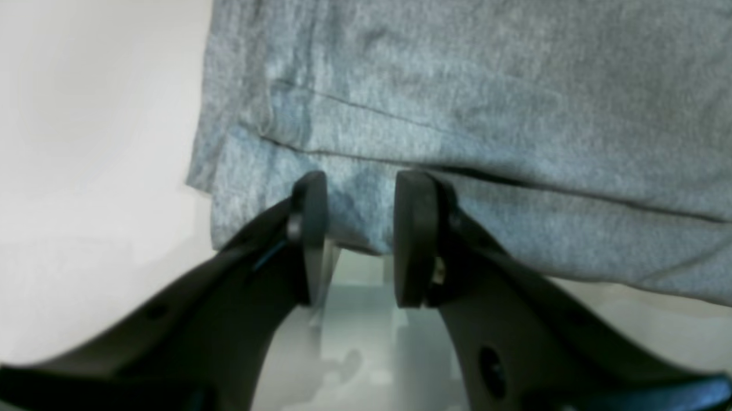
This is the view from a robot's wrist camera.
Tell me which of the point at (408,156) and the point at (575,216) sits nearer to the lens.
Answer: The point at (408,156).
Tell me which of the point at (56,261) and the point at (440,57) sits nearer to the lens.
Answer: The point at (56,261).
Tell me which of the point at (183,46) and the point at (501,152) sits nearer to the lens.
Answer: The point at (183,46).
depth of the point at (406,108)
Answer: 15.4 centimeters.
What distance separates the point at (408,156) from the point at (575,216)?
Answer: 10.7 centimeters.
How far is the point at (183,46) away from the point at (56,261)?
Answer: 9.9 centimeters.
